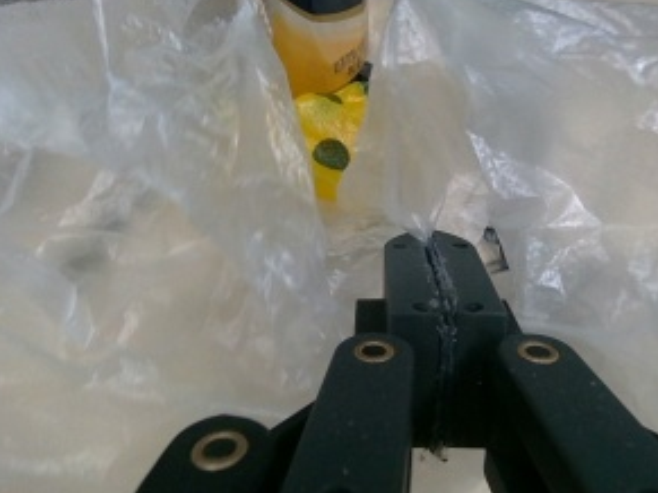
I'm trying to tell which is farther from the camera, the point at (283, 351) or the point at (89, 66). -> the point at (89, 66)
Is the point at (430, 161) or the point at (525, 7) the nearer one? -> the point at (430, 161)
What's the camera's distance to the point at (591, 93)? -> around 6.9 inches
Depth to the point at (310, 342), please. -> around 5.2 inches
